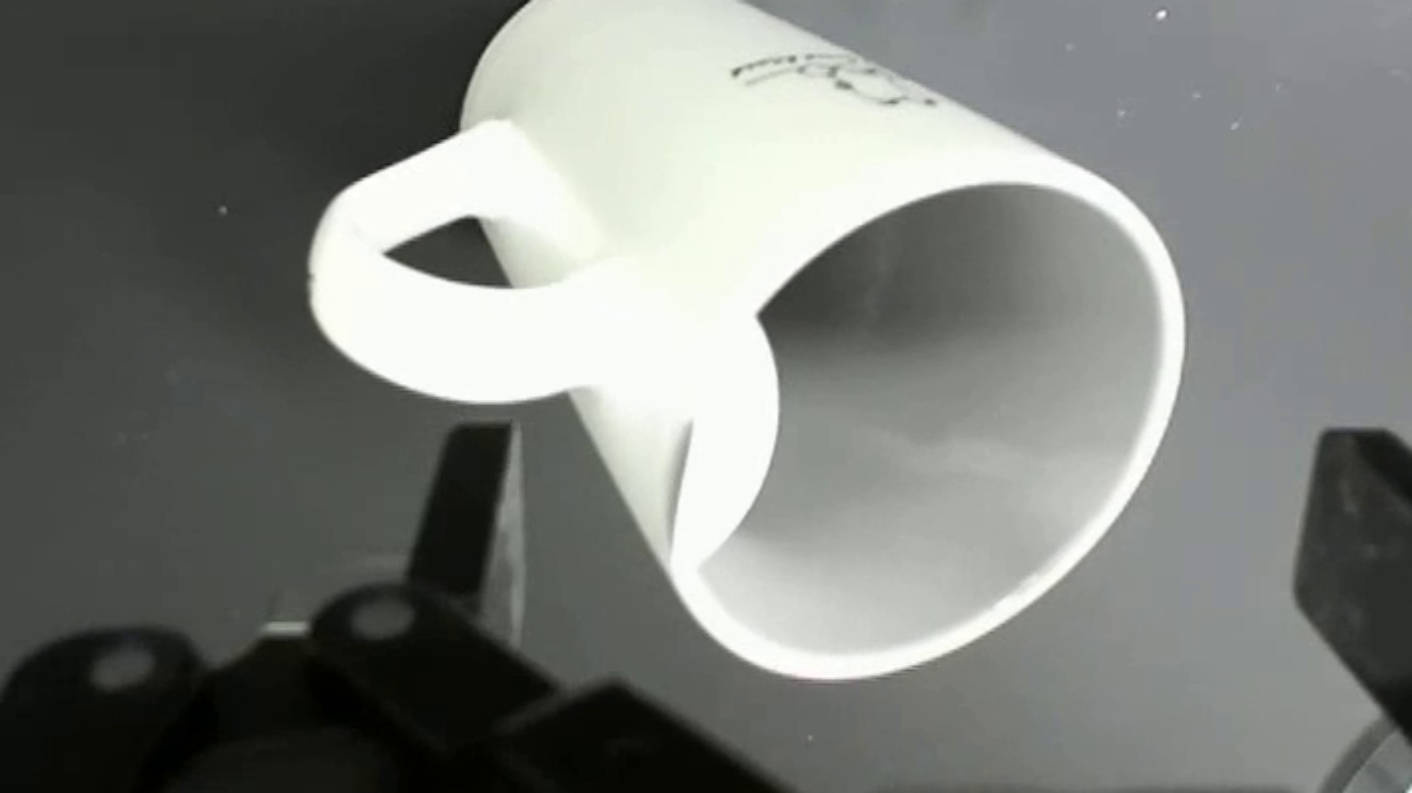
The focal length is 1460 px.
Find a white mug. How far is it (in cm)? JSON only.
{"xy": [846, 311], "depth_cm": 28.9}
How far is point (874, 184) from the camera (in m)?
0.185
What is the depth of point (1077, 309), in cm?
22.8
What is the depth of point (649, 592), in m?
0.377
